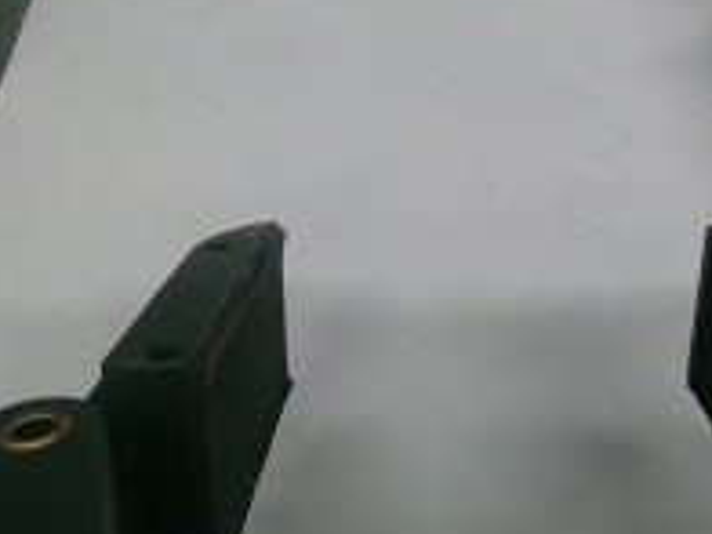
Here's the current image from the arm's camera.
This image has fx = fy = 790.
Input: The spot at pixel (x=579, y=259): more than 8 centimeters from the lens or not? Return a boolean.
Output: true
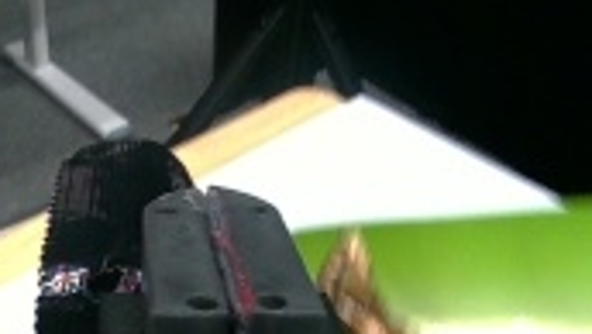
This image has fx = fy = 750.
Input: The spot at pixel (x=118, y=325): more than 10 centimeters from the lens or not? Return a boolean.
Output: false
